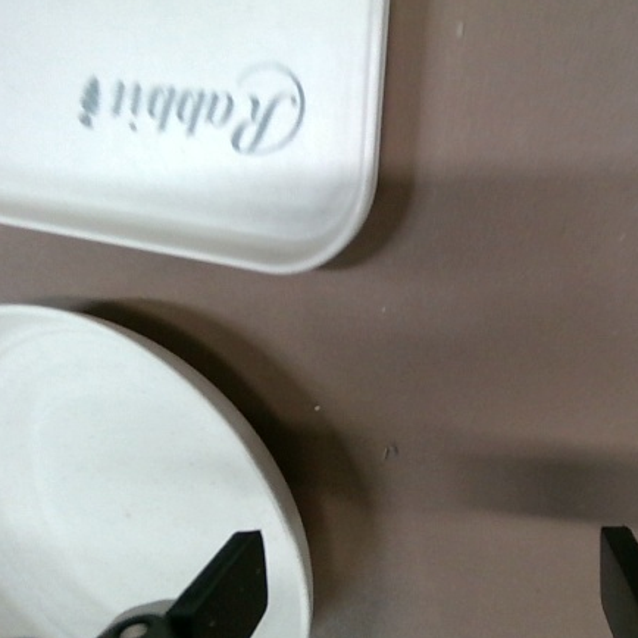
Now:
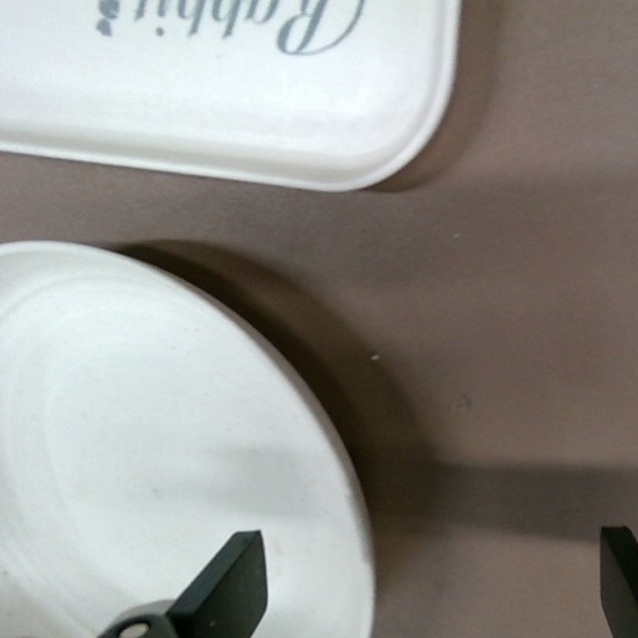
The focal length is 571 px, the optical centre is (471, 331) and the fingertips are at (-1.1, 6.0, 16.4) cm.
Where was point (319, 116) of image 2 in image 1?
[268, 206]
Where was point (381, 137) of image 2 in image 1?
[320, 226]
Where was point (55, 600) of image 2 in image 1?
[37, 608]
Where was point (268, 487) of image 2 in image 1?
[224, 514]
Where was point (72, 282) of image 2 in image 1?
[56, 334]
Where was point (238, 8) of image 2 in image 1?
[199, 112]
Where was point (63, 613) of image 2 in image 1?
[46, 621]
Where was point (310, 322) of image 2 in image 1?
[262, 376]
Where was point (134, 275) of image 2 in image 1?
[106, 332]
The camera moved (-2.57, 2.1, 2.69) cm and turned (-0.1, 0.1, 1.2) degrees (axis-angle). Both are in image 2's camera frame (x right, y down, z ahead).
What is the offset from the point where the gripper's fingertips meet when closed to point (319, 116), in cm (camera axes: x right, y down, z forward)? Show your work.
Same point in image 1: (268, 206)
Lens distortion: small
Without the rotation = (268, 206) rotated by (0.1, -0.1, -1.2) degrees = (264, 209)
Shift in y = 209 - 116 = 93 px
Pixels from centre = 209 - 331 = -122 px
Depth = (focal length · move down - pixels from centre · move ahead) / shift = (571 · 2.1 - (-122) · 2.69) / 93 = (1199.1 - (-328.18)) / 93 = 1527.28 / 93 = 16.4 cm
Right of the camera = (x - centre x) · depth / focal length = (319 - 471) · 16.4 / 571 = -4.4 cm
Down from the camera = (y - centre y) · depth / focal length = (116 - 331) · 16.4 / 571 = -6.2 cm
From the fingertips = (right, down, depth) - fingertips = (-4.4, -6.2, 16.4) - (-1.1, 6.0, 16.4) = (-3.3, -12.2, 0.0) cm
Between the fingers? no
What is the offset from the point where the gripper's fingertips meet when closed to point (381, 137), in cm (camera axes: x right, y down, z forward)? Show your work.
Same point in image 1: (320, 226)
Lens distortion: small
Without the rotation = (320, 226) rotated by (0.1, -0.1, -1.2) degrees = (317, 228)
Shift in y = 228 - 137 = 91 px
Pixels from centre = 228 - 331 = -103 px
Depth = (focal length · move down - pixels from centre · move ahead) / shift = (571 · 2.1 - (-103) · 2.69) / 91 = (1199.1 - (-277.07)) / 91 = 1476.17 / 91 = 16.2 cm
Right of the camera = (x - centre x) · depth / focal length = (381 - 471) · 16.2 / 571 = -2.6 cm
Down from the camera = (y - centre y) · depth / focal length = (137 - 331) · 16.2 / 571 = -5.5 cm
From the fingertips = (right, down, depth) - fingertips = (-2.6, -5.5, 16.2) - (-1.1, 6.0, 16.4) = (-1.5, -11.5, -0.2) cm
Between the fingers? no
